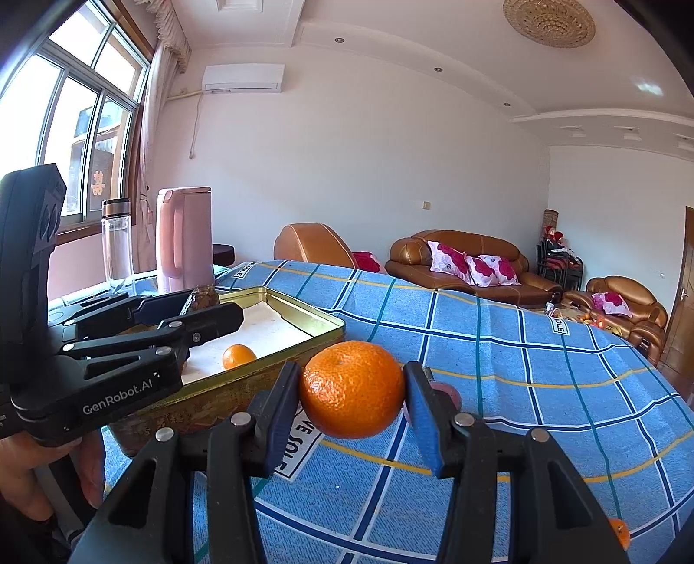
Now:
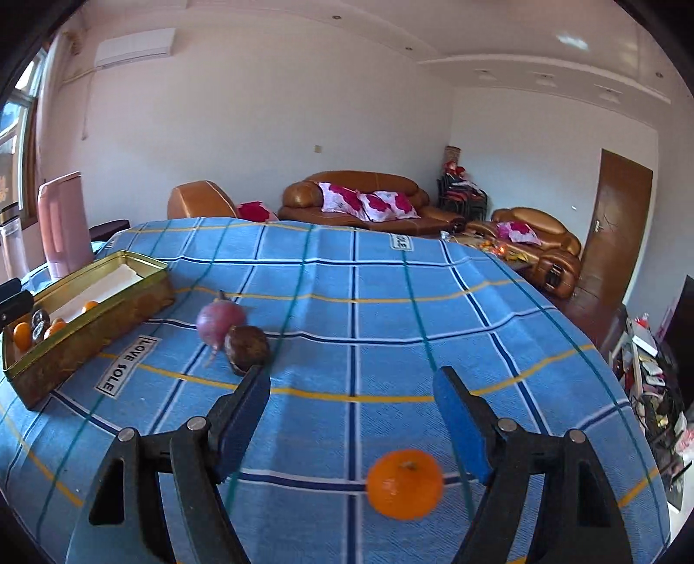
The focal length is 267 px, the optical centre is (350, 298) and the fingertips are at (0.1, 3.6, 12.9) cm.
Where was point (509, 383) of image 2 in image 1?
[651, 462]
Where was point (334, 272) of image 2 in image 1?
[508, 353]
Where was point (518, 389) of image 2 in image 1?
[656, 467]
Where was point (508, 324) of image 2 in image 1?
[649, 411]
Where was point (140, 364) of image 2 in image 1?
[322, 440]
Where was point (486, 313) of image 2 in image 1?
[632, 400]
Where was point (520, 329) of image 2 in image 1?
[658, 415]
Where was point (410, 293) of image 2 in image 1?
[573, 379]
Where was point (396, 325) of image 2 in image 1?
[569, 411]
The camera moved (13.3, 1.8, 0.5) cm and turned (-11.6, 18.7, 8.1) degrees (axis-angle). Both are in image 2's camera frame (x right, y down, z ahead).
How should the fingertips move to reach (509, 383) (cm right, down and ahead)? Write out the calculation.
Same point in image 1: (651, 462)
Lens distortion: too large to triangulate
Depth ≈ 20.3 cm
Right of the camera ≈ 14.6 cm
Down from the camera ≈ 7.7 cm
Offset = (right, down, depth) - fingertips = (14.6, 7.7, 20.3) - (0.1, 3.6, 12.9) = (14.5, 4.1, 7.4) cm
Between the fingers? no
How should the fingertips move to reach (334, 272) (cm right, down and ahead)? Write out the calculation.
Same point in image 1: (508, 353)
Lens distortion: too large to triangulate
Depth ≈ 38.3 cm
Right of the camera = (x - centre x) × depth / focal length = (334 - 350) × 38.3 / 267 = -2.3 cm
Down from the camera = (y - centre y) × depth / focal length = (272 - 298) × 38.3 / 267 = -3.7 cm
Offset = (right, down, depth) - fingertips = (-2.3, -3.7, 38.3) - (0.1, 3.6, 12.9) = (-2.4, -7.3, 25.4) cm
Between the fingers? no
